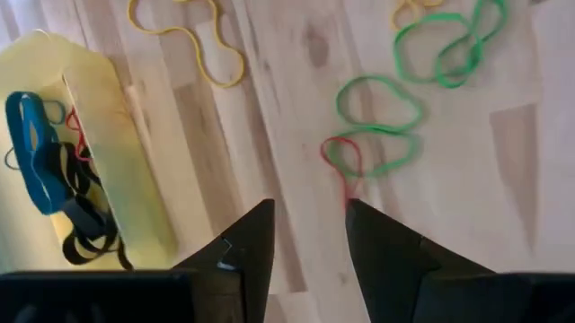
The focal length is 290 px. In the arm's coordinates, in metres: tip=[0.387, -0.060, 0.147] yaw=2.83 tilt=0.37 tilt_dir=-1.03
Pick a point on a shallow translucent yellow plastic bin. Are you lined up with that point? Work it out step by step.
Shallow translucent yellow plastic bin: pixel (50, 67)
Where the gripper would land: (351, 166)
Gap right in the image ≈ -0.311 m
Gap up in the image ≈ 0.102 m
Image right, in the arm's axes = (cos(yaw), sin(yaw)) = (cos(2.83), sin(2.83)) = (-0.952, 0.307)
Image up, in the arm's axes = (-sin(yaw), cos(yaw)) = (-0.307, -0.952)
Move = gap right * image right + gap up * image up = -0.311 * (-0.952, 0.307) + 0.102 * (-0.307, -0.952) = (0.265, -0.193) m
Target = tip + move = (0.387, -0.060) + (0.265, -0.193) = (0.652, -0.253) m
Distance to move = sqrt(0.265^2 + (-0.193)^2) = 0.328 m
Lined up (within 0.02 m)? 0.328 >= 0.02, so no
